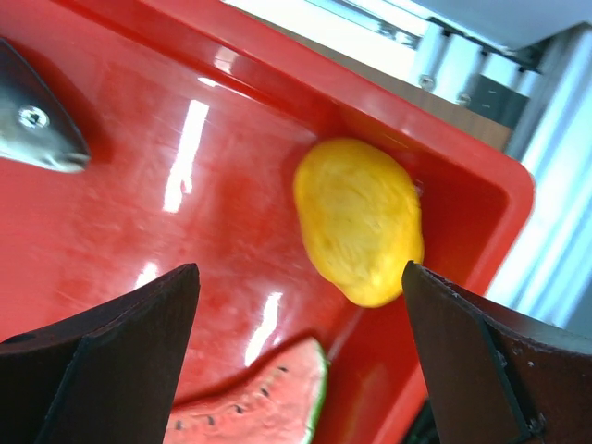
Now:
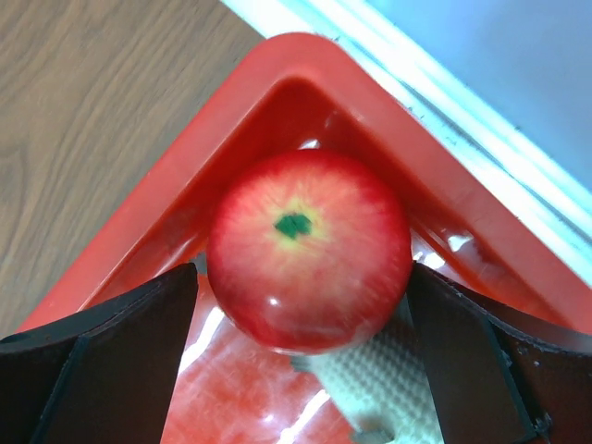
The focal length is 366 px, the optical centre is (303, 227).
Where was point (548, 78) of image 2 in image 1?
out of view
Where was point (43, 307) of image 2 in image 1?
out of view
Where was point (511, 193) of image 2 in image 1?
out of view
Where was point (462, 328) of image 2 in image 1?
on the gripper
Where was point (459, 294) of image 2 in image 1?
on the gripper
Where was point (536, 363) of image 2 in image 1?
on the gripper
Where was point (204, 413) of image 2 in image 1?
out of view
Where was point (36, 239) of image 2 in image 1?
out of view
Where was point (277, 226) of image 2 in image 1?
out of view
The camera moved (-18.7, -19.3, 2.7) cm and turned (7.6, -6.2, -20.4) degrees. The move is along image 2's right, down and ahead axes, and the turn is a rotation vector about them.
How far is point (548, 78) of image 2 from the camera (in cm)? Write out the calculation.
In image 1: out of view, so can't triangulate
Estimated depth ~ 15.8 cm
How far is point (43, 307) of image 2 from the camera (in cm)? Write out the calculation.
In image 1: out of view, so can't triangulate
Estimated depth ~ 12.1 cm
